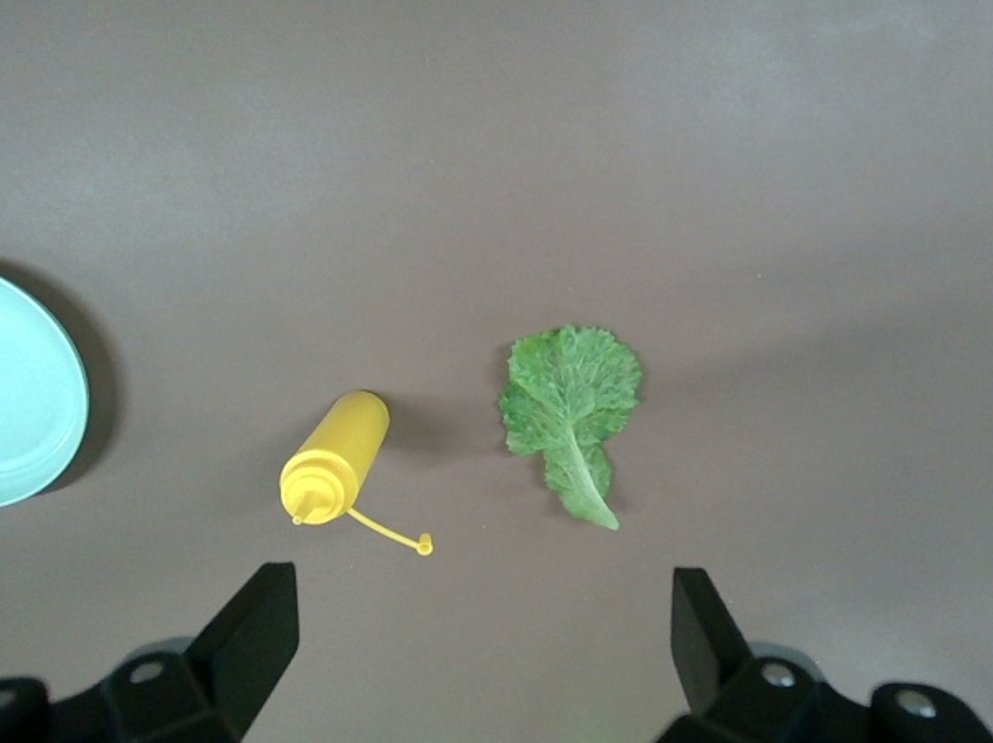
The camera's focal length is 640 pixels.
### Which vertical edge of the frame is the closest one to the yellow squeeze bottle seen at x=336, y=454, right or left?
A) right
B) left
B) left

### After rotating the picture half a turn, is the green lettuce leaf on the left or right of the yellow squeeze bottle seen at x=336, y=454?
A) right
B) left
B) left

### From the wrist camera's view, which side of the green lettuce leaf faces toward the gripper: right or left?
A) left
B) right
A) left

